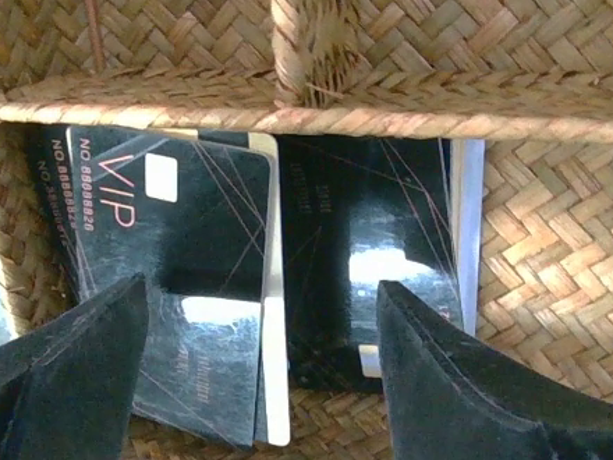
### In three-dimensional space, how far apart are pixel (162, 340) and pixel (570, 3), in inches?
~5.2 in

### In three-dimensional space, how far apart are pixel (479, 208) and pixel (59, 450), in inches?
~4.7 in

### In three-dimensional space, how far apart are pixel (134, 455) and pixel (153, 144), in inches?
~3.5 in

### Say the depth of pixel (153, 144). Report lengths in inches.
Approximately 5.7 in.

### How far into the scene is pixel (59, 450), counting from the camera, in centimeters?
I'd estimate 9.1 cm.

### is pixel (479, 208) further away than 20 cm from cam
No

